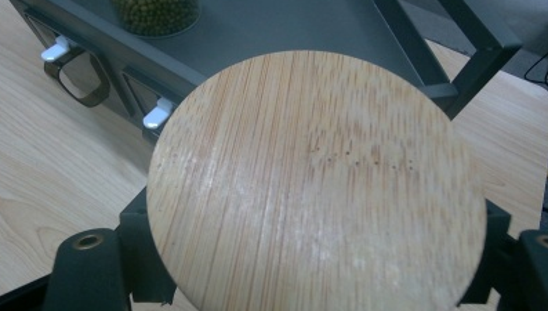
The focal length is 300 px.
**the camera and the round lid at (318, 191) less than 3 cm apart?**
no

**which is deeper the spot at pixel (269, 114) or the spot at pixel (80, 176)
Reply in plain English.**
It would be the spot at pixel (80, 176).

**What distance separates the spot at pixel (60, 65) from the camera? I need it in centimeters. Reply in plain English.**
That's 21 cm.

